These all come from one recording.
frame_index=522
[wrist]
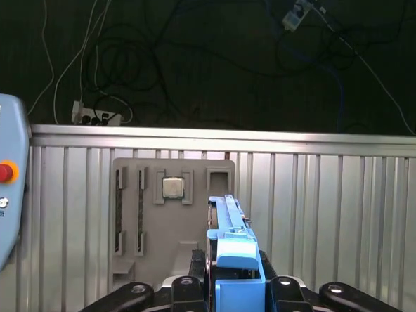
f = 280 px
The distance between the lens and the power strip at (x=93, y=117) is 1.28 m.
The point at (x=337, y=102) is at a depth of 1.30 m.
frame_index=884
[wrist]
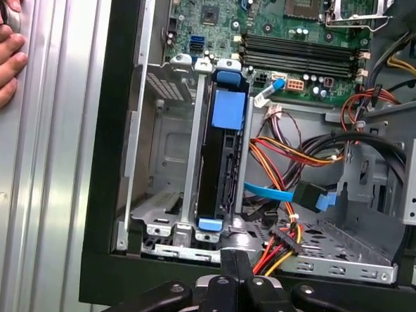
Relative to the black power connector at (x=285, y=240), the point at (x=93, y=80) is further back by 0.18 m.
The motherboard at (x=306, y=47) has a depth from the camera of 0.33 m.
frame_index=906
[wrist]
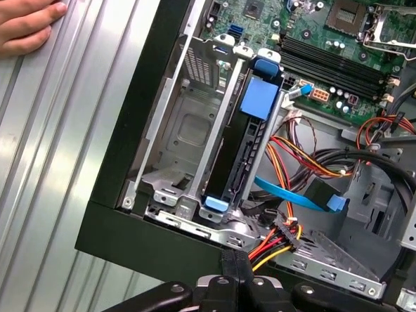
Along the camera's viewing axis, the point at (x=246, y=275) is 0.12 m out.
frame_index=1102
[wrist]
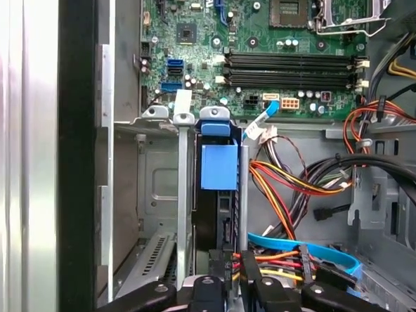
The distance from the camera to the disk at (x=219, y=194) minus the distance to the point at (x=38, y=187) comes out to -0.15 m.
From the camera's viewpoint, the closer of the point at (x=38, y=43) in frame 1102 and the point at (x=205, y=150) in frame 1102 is the point at (x=205, y=150) in frame 1102.
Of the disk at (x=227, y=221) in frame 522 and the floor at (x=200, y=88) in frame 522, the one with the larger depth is the floor.
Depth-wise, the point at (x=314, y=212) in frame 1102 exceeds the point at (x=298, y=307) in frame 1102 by 0.23 m.
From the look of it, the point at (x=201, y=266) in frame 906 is 0.19 m from the camera.
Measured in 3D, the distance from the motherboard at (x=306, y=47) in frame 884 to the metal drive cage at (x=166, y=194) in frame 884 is 0.24 m.
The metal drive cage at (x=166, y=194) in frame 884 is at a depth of 0.31 m.
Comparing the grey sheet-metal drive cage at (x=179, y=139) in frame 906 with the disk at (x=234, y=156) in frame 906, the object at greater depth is the grey sheet-metal drive cage.
